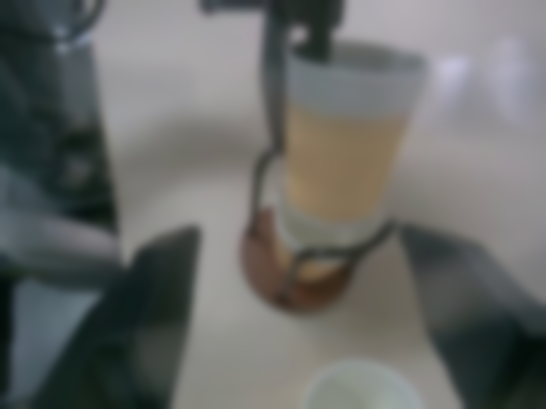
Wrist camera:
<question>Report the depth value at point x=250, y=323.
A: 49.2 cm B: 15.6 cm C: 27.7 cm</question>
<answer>C</answer>
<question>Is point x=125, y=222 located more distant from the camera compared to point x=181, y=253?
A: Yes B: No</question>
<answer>A</answer>
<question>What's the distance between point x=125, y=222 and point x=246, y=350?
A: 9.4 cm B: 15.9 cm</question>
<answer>B</answer>
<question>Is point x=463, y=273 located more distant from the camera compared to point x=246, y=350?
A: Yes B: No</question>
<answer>B</answer>
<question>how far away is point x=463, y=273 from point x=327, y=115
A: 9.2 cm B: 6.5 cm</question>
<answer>A</answer>
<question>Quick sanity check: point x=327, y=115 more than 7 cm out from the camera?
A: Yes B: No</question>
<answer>A</answer>
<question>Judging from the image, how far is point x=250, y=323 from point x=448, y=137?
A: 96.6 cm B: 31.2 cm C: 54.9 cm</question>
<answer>B</answer>
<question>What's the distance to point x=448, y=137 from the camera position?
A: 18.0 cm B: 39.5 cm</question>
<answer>B</answer>
